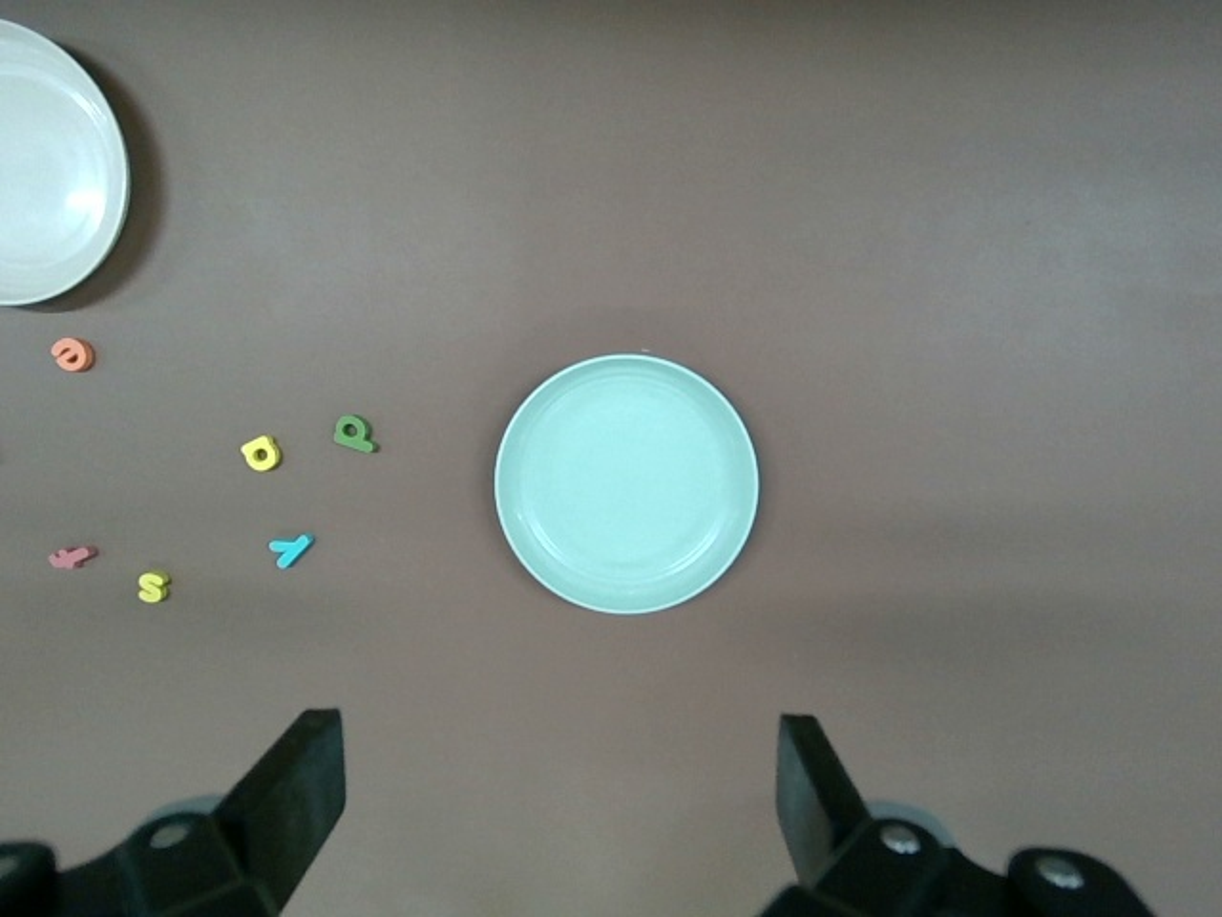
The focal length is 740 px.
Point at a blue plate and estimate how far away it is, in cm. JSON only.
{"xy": [625, 459], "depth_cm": 57.4}
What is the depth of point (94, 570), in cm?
60.7
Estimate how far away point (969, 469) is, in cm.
57.2
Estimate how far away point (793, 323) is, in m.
0.560
